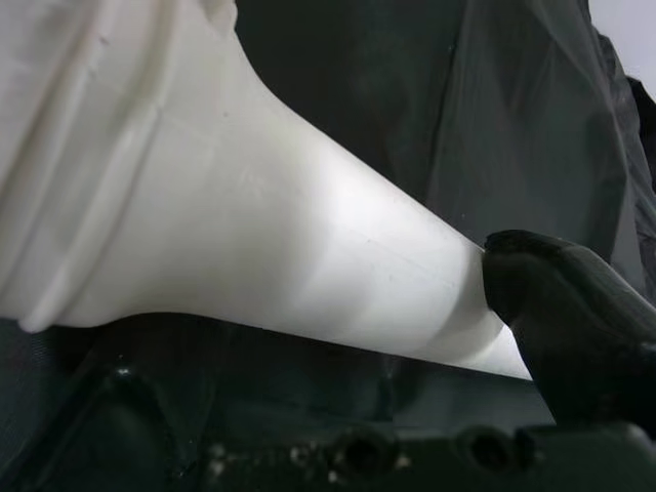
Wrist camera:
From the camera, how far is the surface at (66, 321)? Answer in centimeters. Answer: ~6.3 centimetres
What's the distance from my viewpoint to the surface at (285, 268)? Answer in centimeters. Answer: ~6.7 centimetres
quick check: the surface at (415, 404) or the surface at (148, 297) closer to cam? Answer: The surface at (148, 297)
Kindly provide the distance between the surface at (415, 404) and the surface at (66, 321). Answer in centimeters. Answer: ~11.0 centimetres
